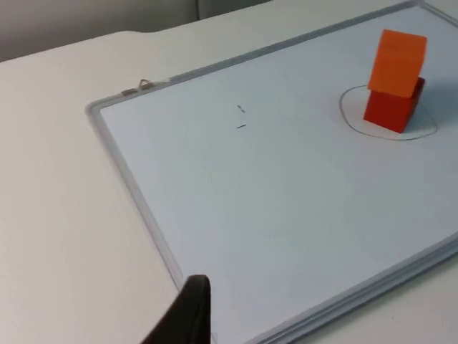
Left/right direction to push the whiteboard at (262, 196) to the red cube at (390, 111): right.
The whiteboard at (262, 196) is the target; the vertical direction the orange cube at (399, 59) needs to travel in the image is down.
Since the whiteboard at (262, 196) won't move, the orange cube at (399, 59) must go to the left in the image to meet it.
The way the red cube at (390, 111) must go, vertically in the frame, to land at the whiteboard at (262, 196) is down.
